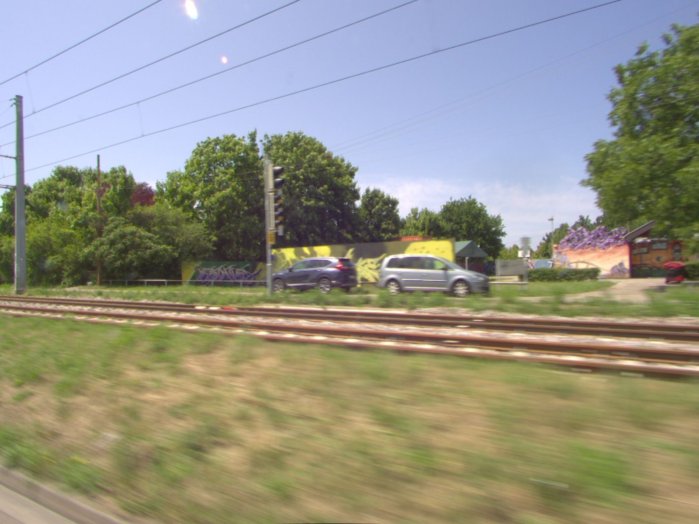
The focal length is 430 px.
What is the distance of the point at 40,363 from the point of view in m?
4.77

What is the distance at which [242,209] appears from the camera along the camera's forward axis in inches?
1615

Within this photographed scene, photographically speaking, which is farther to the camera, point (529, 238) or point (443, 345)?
point (529, 238)

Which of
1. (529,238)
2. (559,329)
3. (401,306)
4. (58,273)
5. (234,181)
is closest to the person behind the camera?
(559,329)

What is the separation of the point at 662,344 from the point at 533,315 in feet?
10.8

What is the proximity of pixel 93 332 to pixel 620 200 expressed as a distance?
2336 cm

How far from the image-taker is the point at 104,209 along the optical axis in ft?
117

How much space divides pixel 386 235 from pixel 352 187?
915 cm

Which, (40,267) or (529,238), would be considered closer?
(529,238)

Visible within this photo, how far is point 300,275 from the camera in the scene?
2003cm

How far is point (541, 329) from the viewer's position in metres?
7.46

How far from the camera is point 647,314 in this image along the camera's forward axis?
895 centimetres

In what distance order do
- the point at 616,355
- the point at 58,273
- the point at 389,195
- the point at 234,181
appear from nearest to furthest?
the point at 616,355
the point at 58,273
the point at 234,181
the point at 389,195

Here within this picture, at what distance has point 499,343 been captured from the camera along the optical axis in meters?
6.20

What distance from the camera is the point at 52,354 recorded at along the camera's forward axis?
4969 millimetres

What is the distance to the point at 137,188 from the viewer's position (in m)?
41.7

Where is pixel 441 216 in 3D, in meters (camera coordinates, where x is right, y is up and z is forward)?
(15.75, 7.53, 75.36)

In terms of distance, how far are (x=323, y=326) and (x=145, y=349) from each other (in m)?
4.16

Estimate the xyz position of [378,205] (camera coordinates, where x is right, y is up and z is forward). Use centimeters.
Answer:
(340, 656, 5198)

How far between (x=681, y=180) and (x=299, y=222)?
102ft

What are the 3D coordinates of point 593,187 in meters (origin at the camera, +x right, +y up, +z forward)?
(12.62, 3.67, 22.96)

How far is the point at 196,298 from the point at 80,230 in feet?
92.0

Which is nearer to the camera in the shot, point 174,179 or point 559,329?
point 559,329
